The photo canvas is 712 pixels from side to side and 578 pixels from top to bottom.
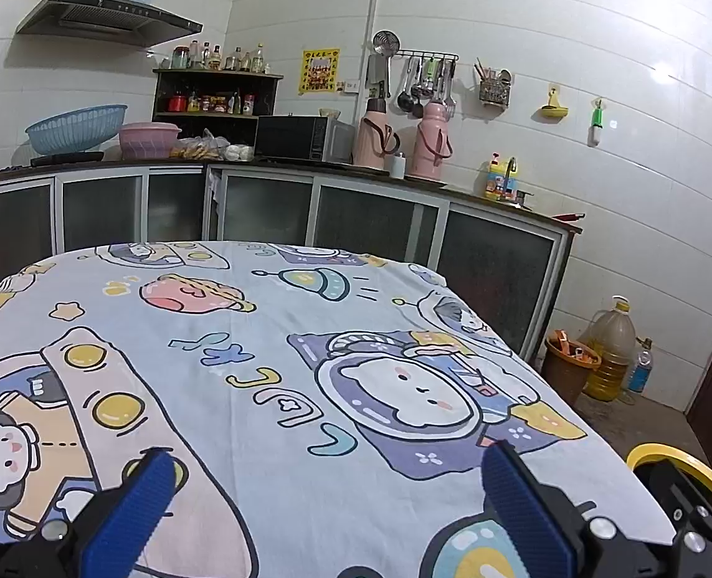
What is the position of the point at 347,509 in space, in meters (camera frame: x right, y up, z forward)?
(-0.004, -0.138, 0.214)

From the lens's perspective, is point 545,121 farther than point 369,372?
Yes

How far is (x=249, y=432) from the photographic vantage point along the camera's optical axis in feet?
0.900

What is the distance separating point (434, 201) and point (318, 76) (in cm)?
126.7

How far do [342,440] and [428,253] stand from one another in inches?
50.65

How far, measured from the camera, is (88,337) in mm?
352

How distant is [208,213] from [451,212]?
1238 millimetres

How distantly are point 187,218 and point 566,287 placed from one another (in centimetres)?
200.6

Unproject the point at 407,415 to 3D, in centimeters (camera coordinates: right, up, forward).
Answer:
(4.9, -11.6, 34.0)

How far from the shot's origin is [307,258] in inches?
31.29

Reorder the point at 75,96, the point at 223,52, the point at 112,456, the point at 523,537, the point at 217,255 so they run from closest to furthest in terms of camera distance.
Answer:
the point at 523,537 < the point at 112,456 < the point at 217,255 < the point at 75,96 < the point at 223,52

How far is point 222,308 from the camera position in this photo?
0.492 metres

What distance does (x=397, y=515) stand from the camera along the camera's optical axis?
0.704 feet

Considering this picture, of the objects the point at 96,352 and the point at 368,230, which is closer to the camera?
the point at 96,352

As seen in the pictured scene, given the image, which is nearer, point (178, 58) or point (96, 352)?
point (96, 352)

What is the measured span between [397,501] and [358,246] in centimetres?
144.0

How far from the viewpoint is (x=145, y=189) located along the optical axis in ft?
5.078

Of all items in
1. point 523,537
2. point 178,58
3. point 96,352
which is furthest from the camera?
point 178,58

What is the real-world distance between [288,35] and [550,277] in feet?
6.965

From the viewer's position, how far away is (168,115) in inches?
80.02

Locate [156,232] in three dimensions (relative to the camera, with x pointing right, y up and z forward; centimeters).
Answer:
(-97.2, 30.8, 170.3)

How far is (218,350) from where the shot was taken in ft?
1.277

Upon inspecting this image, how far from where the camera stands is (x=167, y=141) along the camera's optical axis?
170.6 centimetres
